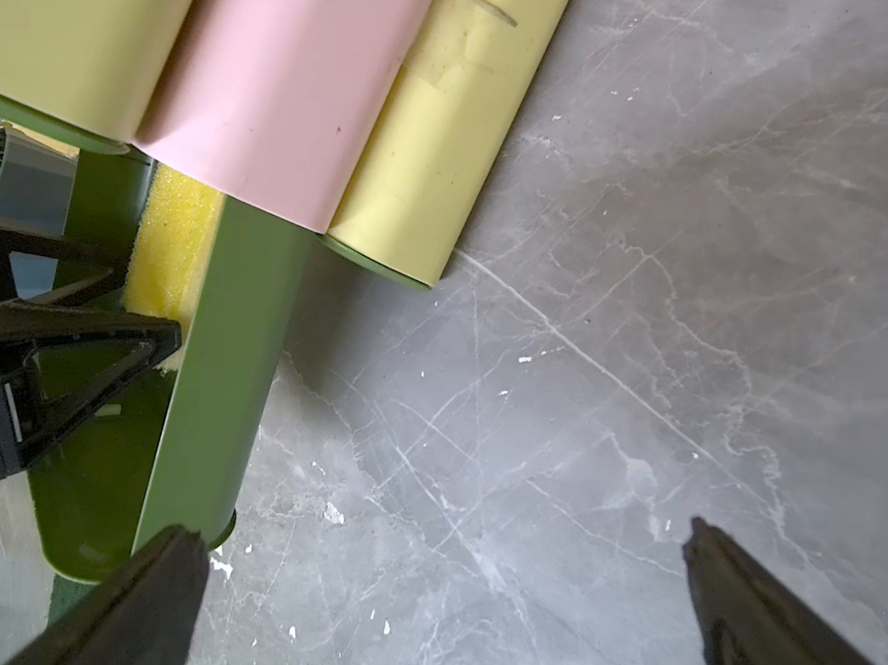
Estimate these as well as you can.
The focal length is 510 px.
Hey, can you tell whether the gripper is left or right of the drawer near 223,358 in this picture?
Right
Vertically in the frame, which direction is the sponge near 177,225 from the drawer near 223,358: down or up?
Up
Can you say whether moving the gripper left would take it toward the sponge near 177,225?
Yep
